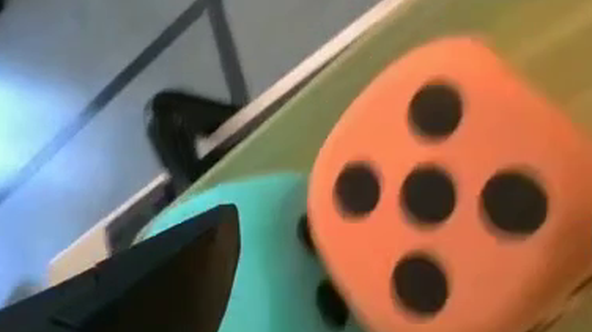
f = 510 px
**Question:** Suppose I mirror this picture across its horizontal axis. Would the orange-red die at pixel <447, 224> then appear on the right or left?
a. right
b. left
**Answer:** a.

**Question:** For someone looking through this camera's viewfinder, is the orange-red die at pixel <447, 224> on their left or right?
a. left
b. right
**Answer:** b.

